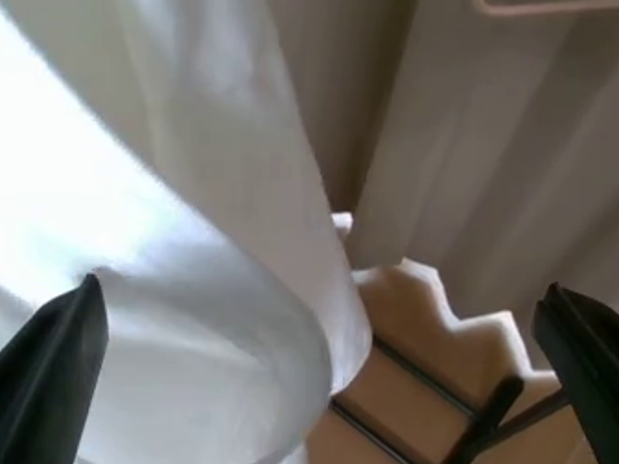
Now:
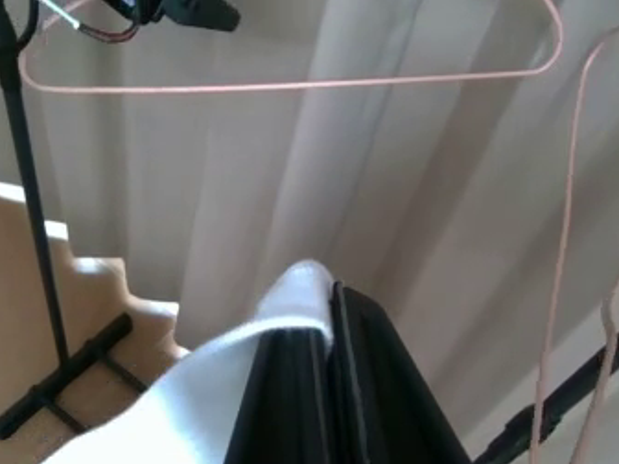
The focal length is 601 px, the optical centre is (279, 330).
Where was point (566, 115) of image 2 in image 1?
out of view
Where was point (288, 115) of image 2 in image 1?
out of view
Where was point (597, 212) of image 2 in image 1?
out of view
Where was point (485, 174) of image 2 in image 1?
out of view
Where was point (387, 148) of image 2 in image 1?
out of view
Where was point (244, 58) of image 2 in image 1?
out of view
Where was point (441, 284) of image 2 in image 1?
out of view
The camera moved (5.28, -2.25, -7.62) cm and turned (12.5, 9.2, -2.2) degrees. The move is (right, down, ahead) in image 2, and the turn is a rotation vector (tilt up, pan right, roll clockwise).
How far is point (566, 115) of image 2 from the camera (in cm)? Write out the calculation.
Same point in image 1: out of view, so can't triangulate
Estimated depth ≈ 60.1 cm
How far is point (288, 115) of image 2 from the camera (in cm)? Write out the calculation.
Same point in image 1: out of view, so can't triangulate
Estimated depth ≈ 83.6 cm
